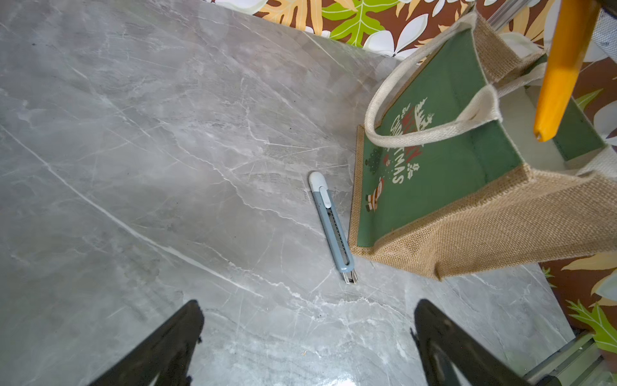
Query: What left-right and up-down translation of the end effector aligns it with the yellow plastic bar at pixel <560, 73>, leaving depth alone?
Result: 0.174 m to the right, then 0.088 m up
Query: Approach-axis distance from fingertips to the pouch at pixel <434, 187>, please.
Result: about 0.137 m
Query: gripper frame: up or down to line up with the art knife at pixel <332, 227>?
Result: down
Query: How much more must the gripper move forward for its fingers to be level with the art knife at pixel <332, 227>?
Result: about 0.200 m
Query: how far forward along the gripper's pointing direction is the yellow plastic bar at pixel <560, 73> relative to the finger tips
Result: about 0.104 m
